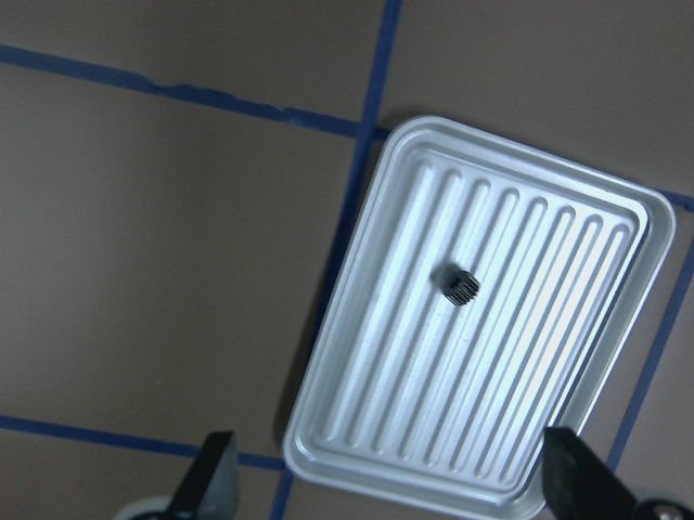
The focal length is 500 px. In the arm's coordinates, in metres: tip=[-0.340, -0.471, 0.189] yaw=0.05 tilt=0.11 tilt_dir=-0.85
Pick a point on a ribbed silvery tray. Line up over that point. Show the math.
Ribbed silvery tray: pixel (359, 358)
Where the gripper would land: (349, 296)
Offset right in the image ≈ 0.007 m
Offset up in the image ≈ -0.043 m
Image right, in the arm's axes = (cos(yaw), sin(yaw)) = (cos(0.05), sin(0.05)) = (0.999, 0.050)
Image up, in the arm's axes = (-sin(yaw), cos(yaw)) = (-0.050, 0.999)
Move = offset right × image right + offset up × image up = 0.007 × (0.999, 0.050) + (-0.043) × (-0.050, 0.999) = (0.009, -0.043) m
Target = tip + move = (-0.340, -0.471) + (0.009, -0.043) = (-0.331, -0.514) m
Distance to move = √(0.009² + (-0.043)²) = 0.044 m
Already lined up (within 0.02 m)? 0.044 ≥ 0.02, so no
